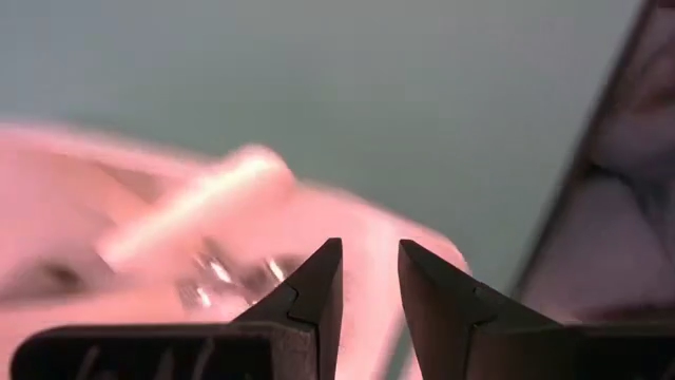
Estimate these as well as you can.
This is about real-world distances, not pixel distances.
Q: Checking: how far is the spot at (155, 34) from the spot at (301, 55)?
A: 6.2 cm
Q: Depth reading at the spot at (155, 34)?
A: 14.2 cm
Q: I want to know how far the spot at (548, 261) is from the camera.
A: 24.1 cm
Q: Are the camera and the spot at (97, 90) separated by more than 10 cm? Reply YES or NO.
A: YES
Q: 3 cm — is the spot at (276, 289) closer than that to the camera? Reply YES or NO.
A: NO
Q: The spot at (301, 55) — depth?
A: 16.2 cm
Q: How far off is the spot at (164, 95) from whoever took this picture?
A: 14.9 cm
